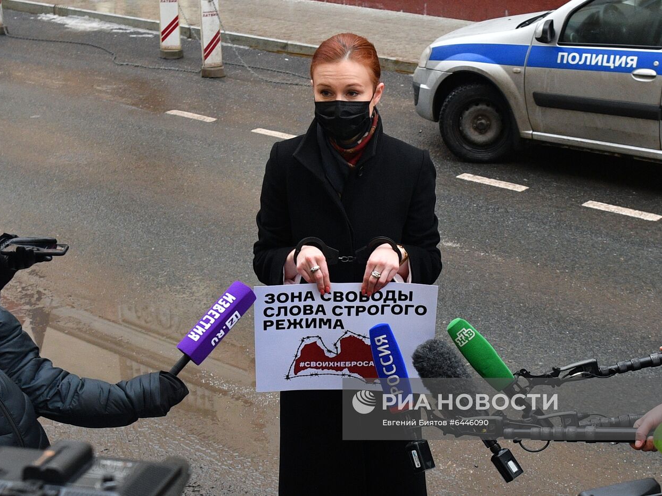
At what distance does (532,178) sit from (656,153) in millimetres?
1102

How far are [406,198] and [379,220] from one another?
114 mm

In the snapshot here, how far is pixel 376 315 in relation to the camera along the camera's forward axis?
2485 mm

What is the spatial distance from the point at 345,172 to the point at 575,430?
109 centimetres

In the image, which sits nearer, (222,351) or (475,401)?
(475,401)

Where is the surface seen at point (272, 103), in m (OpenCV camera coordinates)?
(-0.71, -1.77, 10.17)

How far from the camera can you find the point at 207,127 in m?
9.23

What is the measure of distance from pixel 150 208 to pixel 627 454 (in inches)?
175

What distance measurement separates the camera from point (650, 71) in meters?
6.85

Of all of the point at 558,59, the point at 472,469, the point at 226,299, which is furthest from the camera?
the point at 558,59

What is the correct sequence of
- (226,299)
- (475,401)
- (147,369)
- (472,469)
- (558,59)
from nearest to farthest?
(475,401) < (226,299) < (472,469) < (147,369) < (558,59)

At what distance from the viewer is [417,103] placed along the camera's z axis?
8.38m

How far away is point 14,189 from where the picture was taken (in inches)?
293

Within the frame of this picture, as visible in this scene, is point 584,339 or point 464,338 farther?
point 584,339

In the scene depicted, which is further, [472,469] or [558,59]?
[558,59]

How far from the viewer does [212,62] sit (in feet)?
37.8

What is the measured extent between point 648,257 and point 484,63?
2686mm

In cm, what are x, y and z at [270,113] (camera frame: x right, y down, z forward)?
(-71, -157, 972)

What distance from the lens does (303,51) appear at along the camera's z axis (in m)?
12.8

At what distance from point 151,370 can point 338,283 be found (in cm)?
251

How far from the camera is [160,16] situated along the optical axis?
488 inches

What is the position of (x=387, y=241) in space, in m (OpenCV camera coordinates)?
(0.17, -0.02, 2.51)

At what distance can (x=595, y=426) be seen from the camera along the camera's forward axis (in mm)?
1911
